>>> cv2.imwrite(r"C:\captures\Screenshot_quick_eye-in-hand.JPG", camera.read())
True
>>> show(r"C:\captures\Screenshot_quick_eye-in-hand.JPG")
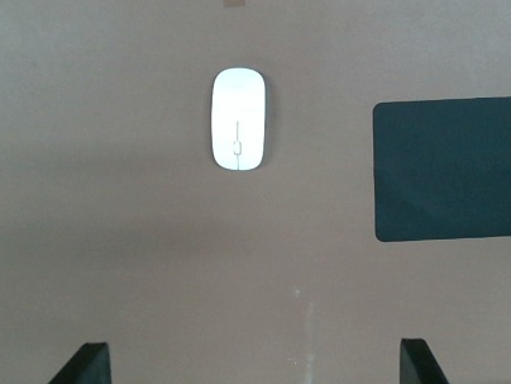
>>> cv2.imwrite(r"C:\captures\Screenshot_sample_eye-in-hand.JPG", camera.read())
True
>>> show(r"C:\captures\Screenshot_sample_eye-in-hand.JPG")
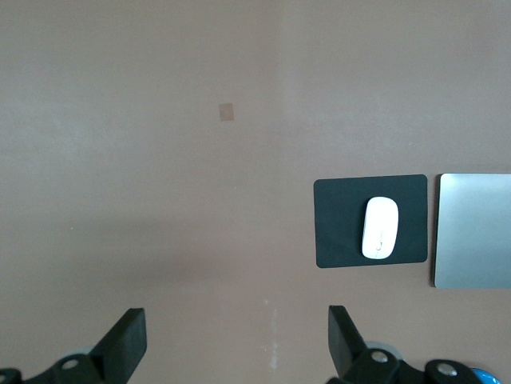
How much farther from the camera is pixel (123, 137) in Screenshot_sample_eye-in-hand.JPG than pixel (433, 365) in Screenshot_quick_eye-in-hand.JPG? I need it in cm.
41.2 cm
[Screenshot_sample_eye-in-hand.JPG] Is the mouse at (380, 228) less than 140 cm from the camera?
Yes
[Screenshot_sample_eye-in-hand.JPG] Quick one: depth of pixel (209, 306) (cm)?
57.4 cm
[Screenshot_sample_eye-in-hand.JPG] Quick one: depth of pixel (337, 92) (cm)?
54.1 cm
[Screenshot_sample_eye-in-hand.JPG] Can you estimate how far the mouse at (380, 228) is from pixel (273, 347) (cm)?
29.9 cm
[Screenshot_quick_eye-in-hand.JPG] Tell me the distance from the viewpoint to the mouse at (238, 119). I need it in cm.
53.8 cm
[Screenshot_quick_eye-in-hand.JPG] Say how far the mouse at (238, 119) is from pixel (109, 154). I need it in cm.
15.7 cm
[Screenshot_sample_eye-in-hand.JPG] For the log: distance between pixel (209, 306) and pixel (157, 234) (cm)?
16.6 cm
